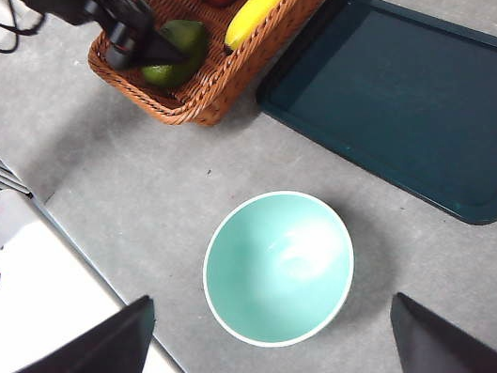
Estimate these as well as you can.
Figure out whether the banana at pixel (259, 1) lies left or right of the hand. Answer: left
Gripper needs to face the dark tray at pixel (449, 109). What's the shift across and up/down in meters? Answer: 0.154 right / 0.017 up
you're the gripper. is the teal bowl at pixel (278, 269) less than 0.13 m from your fingertips? Return a boolean. Answer: False
What is the forward (approach-axis) distance from the jaw tips to the banana at pixel (259, 1) in meters? Number only. Answer: 0.371
